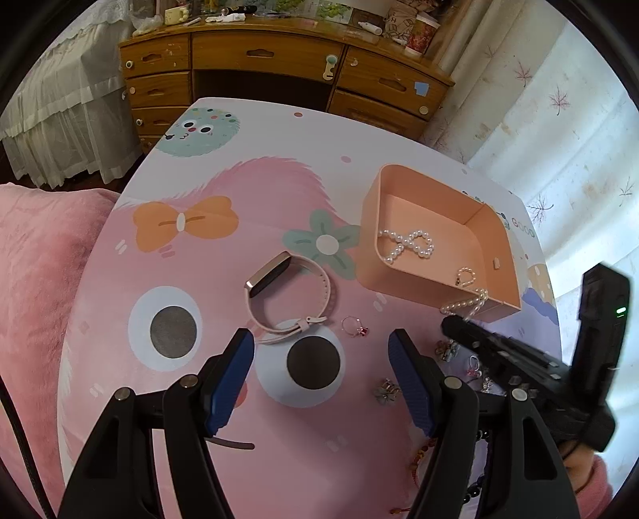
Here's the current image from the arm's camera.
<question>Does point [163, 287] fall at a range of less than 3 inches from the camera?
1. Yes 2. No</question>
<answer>2</answer>
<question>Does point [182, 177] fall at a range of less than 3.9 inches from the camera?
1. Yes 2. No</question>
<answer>2</answer>
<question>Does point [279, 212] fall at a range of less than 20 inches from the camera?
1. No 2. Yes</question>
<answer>2</answer>
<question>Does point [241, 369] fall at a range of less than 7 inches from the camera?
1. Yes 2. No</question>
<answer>1</answer>
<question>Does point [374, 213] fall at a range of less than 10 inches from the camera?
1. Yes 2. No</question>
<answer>1</answer>
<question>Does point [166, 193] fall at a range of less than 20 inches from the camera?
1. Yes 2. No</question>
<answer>1</answer>
